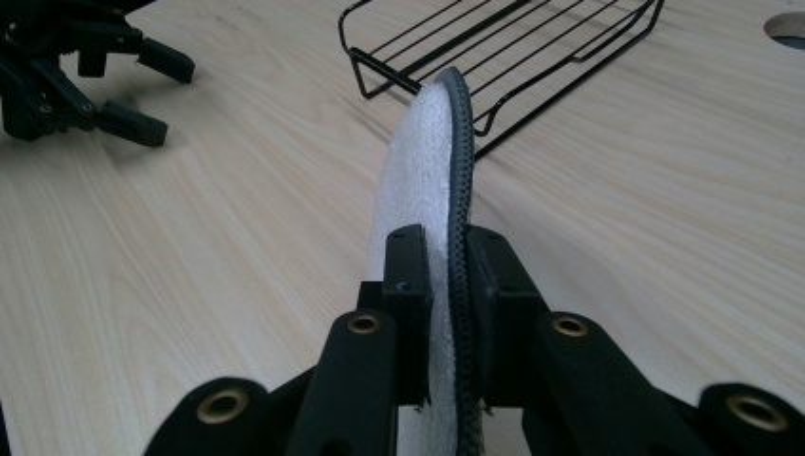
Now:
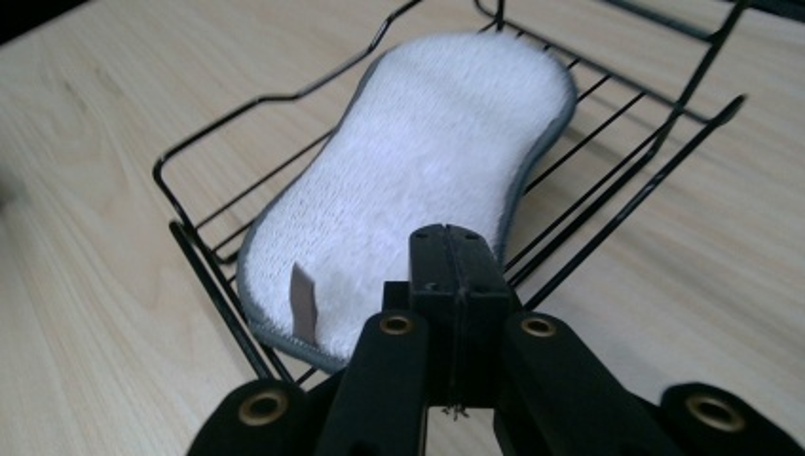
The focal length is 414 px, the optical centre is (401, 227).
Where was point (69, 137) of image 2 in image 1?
[230, 45]
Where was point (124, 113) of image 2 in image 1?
[267, 29]
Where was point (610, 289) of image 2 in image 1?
[613, 91]
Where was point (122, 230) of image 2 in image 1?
[286, 88]
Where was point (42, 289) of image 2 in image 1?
[238, 119]
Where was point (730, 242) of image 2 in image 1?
[686, 66]
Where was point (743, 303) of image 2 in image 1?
[693, 92]
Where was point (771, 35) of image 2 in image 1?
out of view
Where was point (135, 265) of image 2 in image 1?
[300, 103]
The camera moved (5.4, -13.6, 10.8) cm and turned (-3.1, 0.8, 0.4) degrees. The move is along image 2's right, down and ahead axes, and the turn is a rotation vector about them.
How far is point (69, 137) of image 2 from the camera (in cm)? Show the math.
In image 1: (230, 45)
Lens distortion: small
Without the rotation = (230, 45) rotated by (3.1, -0.8, -0.4) degrees = (217, 18)
Disparity in x = 217 − 69 = 148 px
Pixels from centre = 217 − 401 = -184 px
Depth = (focal length × move right − pixels from centre × move ahead) / disparity = (414 × 5.4 − (-184) × 10.8) / 148 = (2235.6 − (-1987.2)) / 148 = 4222.8 / 148 = 28.5 cm
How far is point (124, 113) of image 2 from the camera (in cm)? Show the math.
In image 1: (267, 29)
Lens distortion: small
Without the rotation = (267, 29) rotated by (3.1, -0.8, -0.4) degrees = (255, 1)
Disparity in x = 255 − 124 = 131 px
Pixels from centre = 255 − 401 = -146 px
Depth = (focal length × move right − pixels from centre × move ahead) / disparity = (414 × 5.4 − (-146) × 10.8) / 131 = (2235.6 − (-1576.8)) / 131 = 3812.4 / 131 = 29.1 cm
